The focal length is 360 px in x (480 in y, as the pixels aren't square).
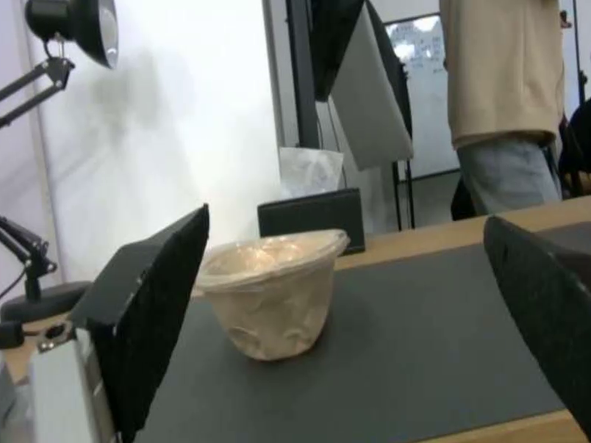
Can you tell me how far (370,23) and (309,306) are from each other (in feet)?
5.387

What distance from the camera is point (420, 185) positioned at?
284.2 centimetres

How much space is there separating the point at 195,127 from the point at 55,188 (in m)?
0.350

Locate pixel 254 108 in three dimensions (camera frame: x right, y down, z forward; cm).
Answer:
(-9.5, -20.3, 85.5)

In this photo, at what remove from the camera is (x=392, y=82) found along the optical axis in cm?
187.7

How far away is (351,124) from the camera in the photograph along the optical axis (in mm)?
2207

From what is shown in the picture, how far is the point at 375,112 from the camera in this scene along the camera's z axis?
6.446 feet

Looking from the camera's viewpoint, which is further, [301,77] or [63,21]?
[301,77]

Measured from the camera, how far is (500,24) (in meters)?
1.139

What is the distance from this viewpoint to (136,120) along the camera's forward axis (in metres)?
0.863

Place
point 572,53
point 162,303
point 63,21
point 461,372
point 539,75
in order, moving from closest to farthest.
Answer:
point 162,303, point 461,372, point 63,21, point 539,75, point 572,53

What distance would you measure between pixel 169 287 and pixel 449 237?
0.615 metres

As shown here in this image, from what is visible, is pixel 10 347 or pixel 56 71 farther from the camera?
pixel 56 71

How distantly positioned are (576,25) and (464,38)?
2.333 metres

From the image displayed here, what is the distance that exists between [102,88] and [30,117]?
0.162 metres

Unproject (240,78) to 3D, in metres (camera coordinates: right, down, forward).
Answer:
(-0.128, -0.254, 0.852)

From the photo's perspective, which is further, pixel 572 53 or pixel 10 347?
pixel 572 53

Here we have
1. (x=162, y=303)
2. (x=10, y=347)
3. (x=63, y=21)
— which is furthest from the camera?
(x=63, y=21)

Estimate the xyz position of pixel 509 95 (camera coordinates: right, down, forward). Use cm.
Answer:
(70.8, -31.3, 113.2)

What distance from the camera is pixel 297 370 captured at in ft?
0.929

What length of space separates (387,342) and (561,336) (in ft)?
0.711

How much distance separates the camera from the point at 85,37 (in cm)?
66.2

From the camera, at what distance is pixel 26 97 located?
33.42 inches
